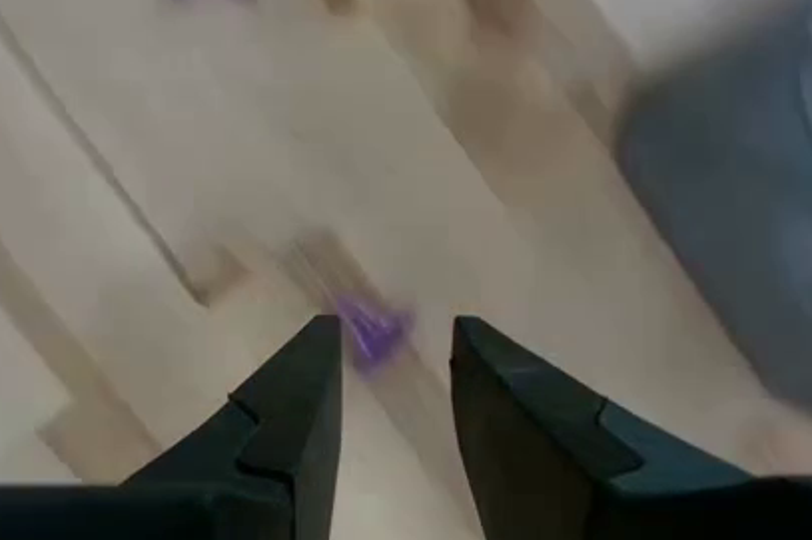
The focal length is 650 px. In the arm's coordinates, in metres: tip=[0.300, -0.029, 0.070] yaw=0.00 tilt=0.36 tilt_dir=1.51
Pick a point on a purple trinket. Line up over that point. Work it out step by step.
Purple trinket: pixel (372, 331)
Going straight down, the gripper lands at: (379, 308)
Gap right in the picture ≈ -0.002 m
Gap up in the picture ≈ -0.007 m
Picture right, in the arm's axes = (cos(yaw), sin(yaw)) = (cos(0.00), sin(0.00)) = (1.000, 0.000)
Picture up, in the arm's axes = (-sin(yaw), cos(yaw)) = (0.000, 1.000)
Move = gap right × picture right + gap up × picture up = -0.002 × (1.000, 0.000) + (-0.007) × (0.000, 1.000) = (-0.002, -0.007) m
Goal = tip + move = (0.300, -0.029) + (-0.002, -0.007) = (0.298, -0.036) m
Distance to move = √((-0.002)² + (-0.007)²) = 0.007 m
Lined up before moving (within 0.02 m)? 0.007 < 0.02, so yes
